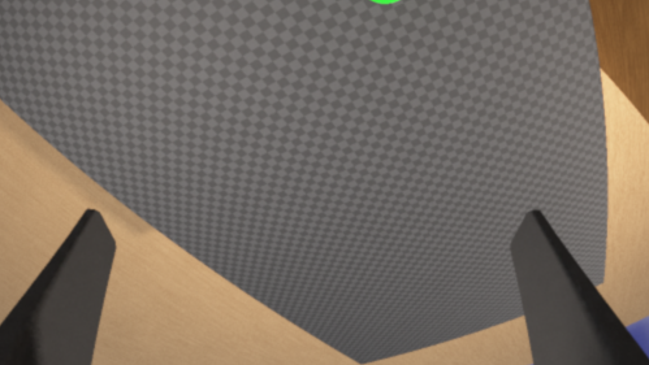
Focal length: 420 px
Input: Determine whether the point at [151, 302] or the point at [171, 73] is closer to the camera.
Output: the point at [171, 73]
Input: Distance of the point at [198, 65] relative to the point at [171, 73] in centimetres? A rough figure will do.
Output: 3 centimeters
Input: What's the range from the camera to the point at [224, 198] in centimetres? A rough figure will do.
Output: 52 centimeters
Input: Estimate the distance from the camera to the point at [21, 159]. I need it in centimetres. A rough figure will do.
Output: 153 centimeters
